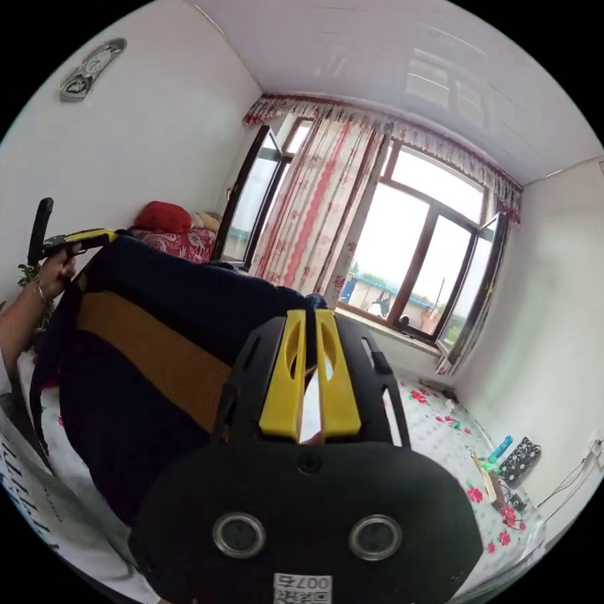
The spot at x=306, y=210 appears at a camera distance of 69.9 inches.
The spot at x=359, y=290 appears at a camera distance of 79.6 inches.
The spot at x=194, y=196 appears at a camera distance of 63.6 inches.
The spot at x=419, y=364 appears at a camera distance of 70.6 inches.
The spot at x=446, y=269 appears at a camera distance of 70.5 inches.
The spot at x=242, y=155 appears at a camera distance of 73.6 inches.
